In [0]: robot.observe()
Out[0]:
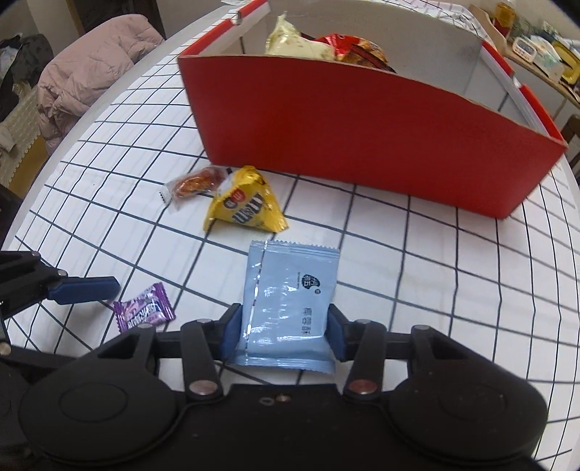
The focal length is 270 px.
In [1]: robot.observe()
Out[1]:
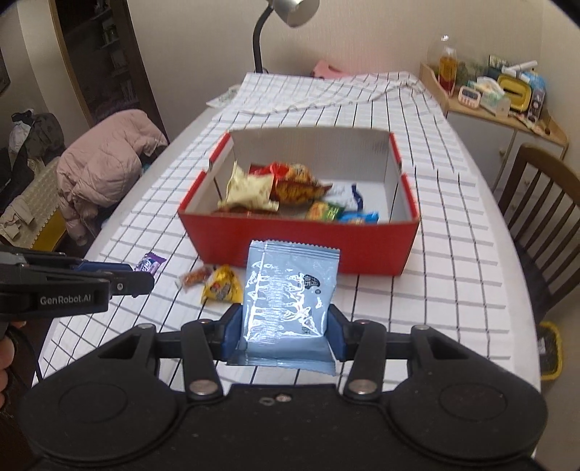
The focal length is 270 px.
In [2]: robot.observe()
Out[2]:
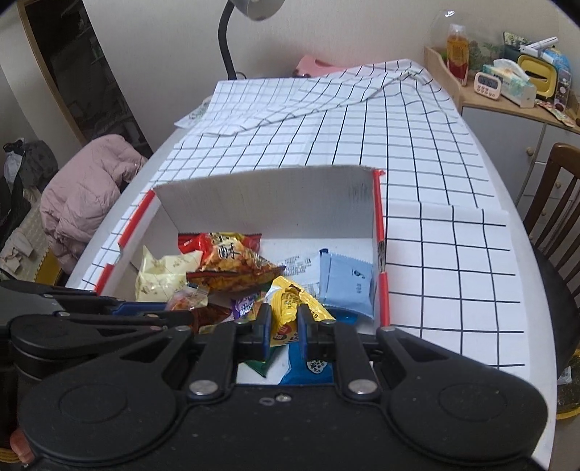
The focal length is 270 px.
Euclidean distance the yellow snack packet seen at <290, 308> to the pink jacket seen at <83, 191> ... 1.056 m.
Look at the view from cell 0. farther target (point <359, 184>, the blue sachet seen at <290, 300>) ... Point <359, 184>.
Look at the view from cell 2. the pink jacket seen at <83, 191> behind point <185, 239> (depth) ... 0.500 m.
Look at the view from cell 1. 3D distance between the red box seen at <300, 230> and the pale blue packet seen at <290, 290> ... 0.152 m.
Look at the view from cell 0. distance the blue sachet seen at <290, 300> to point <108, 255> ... 0.162 m.
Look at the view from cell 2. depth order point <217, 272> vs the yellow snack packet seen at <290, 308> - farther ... Point <217, 272>.
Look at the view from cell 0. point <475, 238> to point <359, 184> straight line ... 0.113 m.
